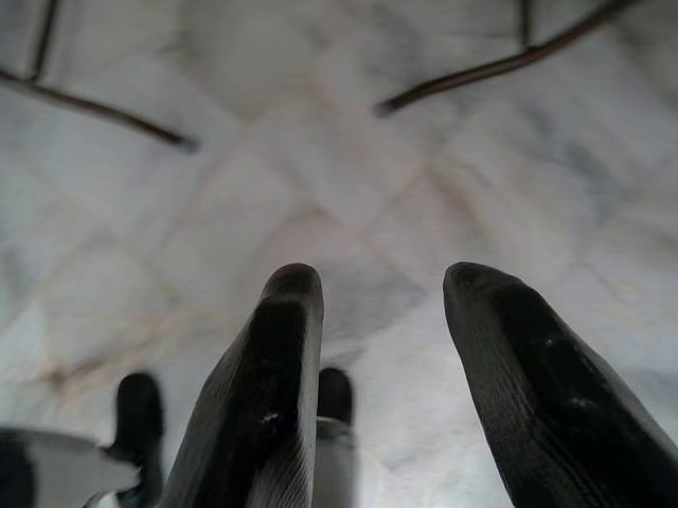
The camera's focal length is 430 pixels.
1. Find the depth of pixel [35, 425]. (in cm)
I'd say 65.6 cm.
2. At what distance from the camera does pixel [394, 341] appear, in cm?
64.9 cm, roughly.
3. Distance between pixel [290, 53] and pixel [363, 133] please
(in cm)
roughly 23.9 cm
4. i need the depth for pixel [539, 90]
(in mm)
It's about 840 mm away.
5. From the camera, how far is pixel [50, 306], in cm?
70.4 cm, roughly.
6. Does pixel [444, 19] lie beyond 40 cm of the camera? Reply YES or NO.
YES
